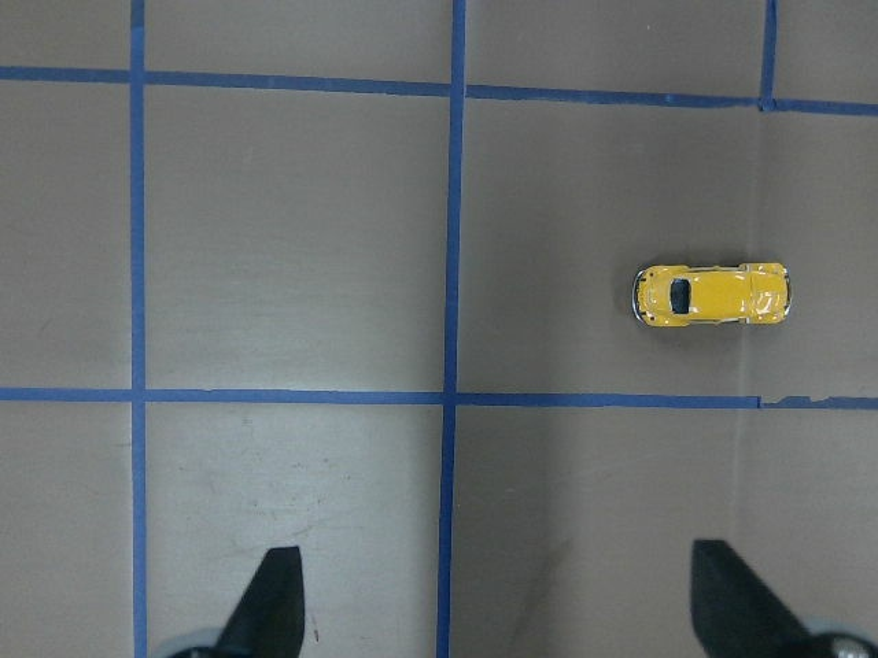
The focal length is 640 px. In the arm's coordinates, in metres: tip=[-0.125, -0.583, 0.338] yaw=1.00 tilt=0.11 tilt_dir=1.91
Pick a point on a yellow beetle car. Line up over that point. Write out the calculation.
Yellow beetle car: at (675, 295)
Going straight down, the gripper lands at: (432, 393)
Gap right in the image ≈ 0.184 m
Gap up in the image ≈ 0.073 m
Image right, in the arm's axes = (cos(yaw), sin(yaw)) = (cos(1.00), sin(1.00)) = (0.540, 0.841)
Image up, in the arm's axes = (-sin(yaw), cos(yaw)) = (-0.841, 0.540)
Move = gap right * image right + gap up * image up = 0.184 * (0.540, 0.841) + 0.073 * (-0.841, 0.540) = (0.038, 0.194) m
Target = tip + move = (-0.125, -0.583) + (0.038, 0.194) = (-0.087, -0.389) m
Distance to move = sqrt(0.038^2 + 0.194^2) = 0.198 m
Lined up before moving (within 0.02 m)? 0.198 >= 0.02, so no
